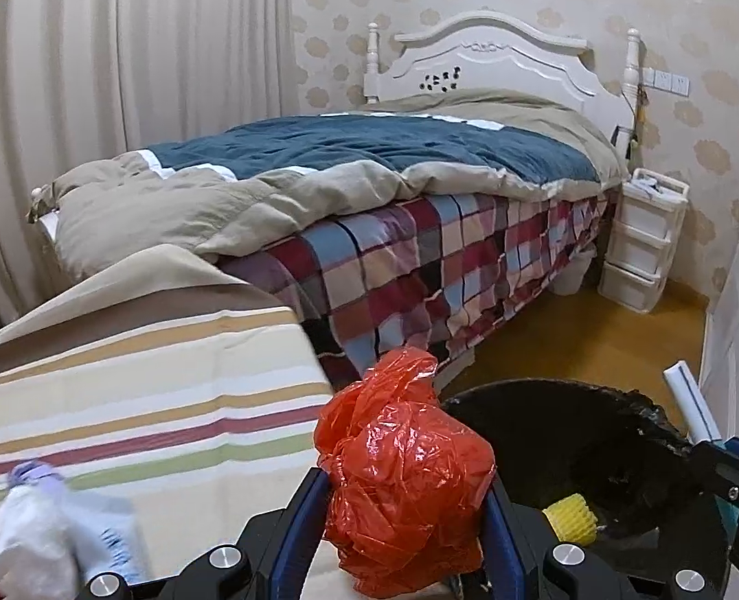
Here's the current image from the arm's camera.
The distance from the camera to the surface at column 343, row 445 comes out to 4.2 in.
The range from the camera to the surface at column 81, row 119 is 56.9 in.
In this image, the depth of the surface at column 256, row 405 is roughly 9.1 in.
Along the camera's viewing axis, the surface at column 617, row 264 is 61.9 in out.
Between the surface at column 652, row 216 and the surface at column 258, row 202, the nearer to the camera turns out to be the surface at column 258, row 202.
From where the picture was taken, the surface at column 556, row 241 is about 46.3 in away.
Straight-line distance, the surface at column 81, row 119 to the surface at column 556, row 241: 78.0 in.
